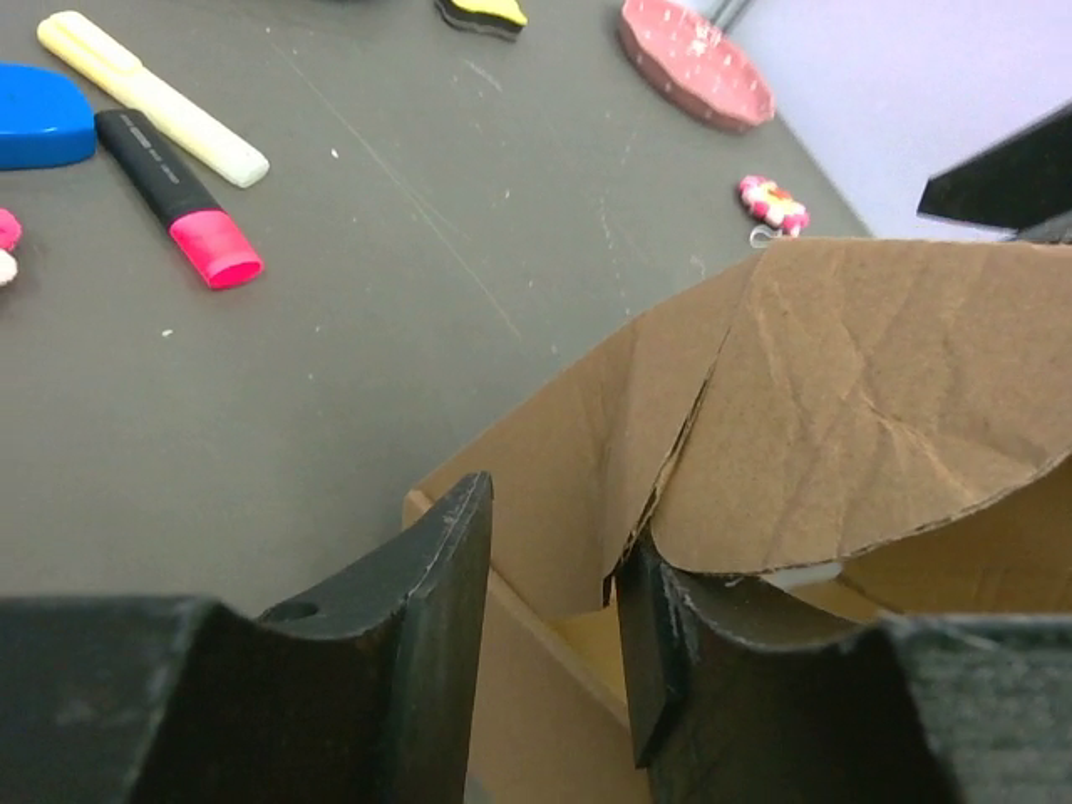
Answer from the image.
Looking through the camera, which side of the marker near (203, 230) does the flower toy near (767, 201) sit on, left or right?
right
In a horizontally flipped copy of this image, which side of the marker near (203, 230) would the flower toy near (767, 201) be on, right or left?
left
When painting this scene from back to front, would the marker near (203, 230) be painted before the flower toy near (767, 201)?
no
